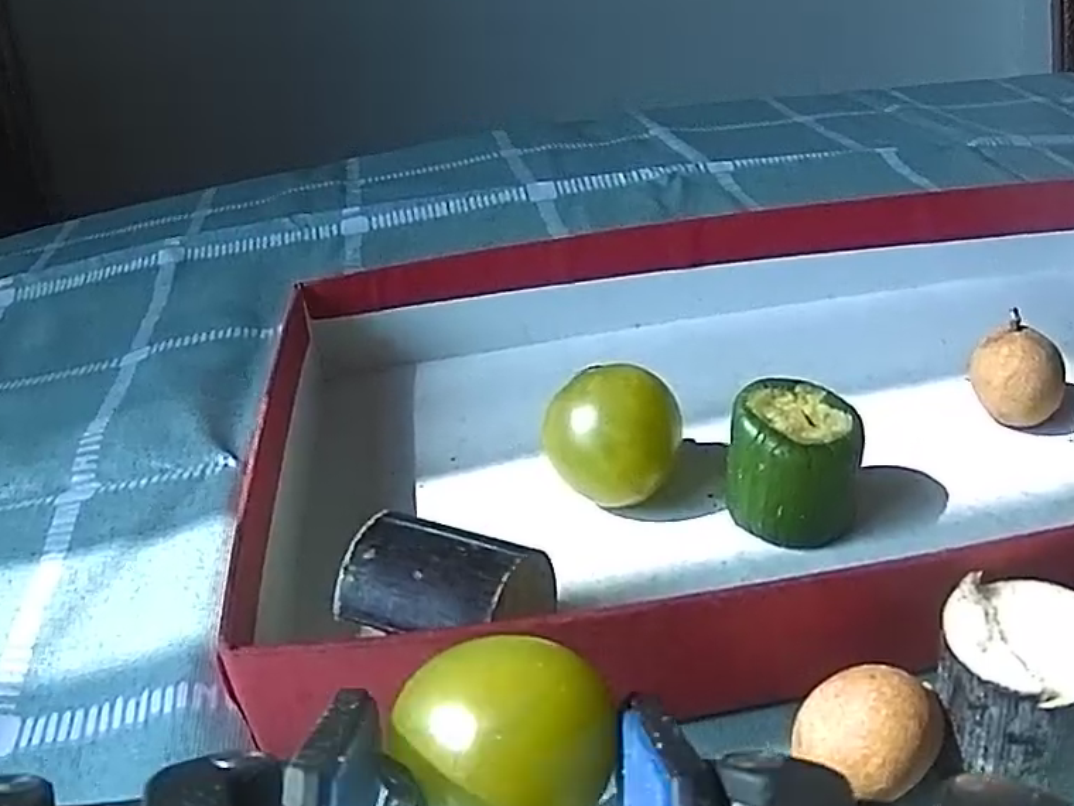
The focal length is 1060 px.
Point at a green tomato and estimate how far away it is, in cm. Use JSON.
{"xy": [502, 731], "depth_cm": 13.9}
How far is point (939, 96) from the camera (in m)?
0.627
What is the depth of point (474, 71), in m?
1.127
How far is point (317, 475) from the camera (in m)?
0.295
